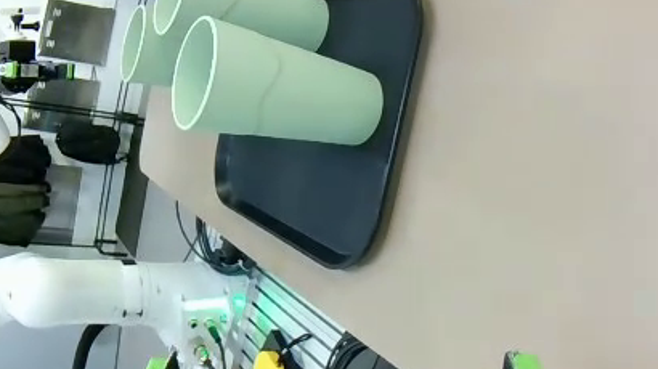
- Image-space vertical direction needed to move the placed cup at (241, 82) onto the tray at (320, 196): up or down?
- down
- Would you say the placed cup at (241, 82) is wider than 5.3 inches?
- nope
